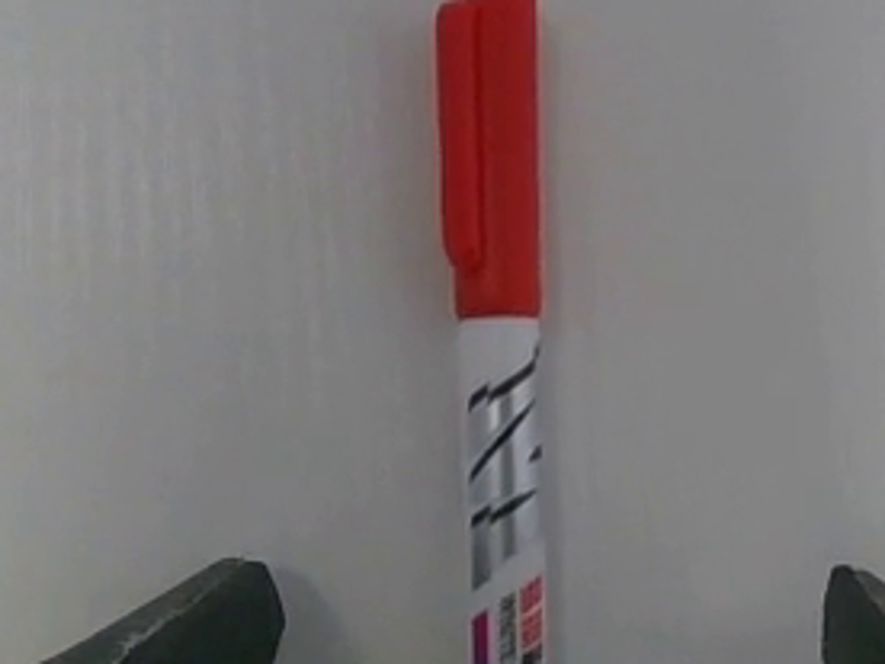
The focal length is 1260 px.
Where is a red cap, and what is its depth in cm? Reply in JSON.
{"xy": [488, 178], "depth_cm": 15.2}
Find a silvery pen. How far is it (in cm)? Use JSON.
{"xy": [508, 633], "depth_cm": 15.5}
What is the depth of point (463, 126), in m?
0.15
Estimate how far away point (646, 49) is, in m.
0.17
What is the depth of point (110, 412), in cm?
15.0
